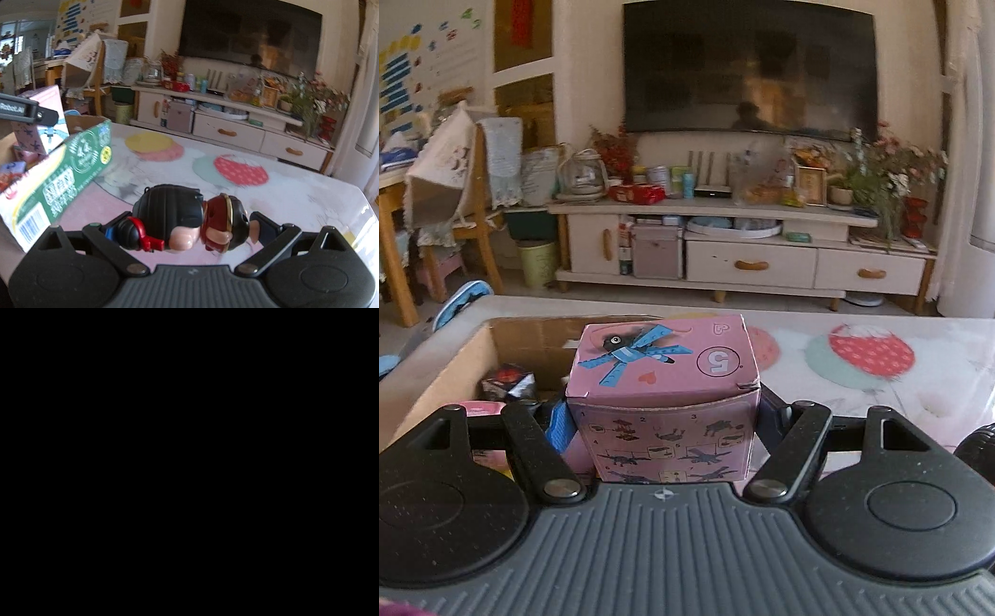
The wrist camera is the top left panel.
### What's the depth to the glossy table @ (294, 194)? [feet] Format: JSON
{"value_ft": 1.2}

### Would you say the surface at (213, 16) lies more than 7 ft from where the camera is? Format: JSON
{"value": false}

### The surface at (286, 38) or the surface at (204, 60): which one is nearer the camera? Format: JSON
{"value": "surface at (286, 38)"}

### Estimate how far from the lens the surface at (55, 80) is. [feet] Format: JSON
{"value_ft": 4.3}

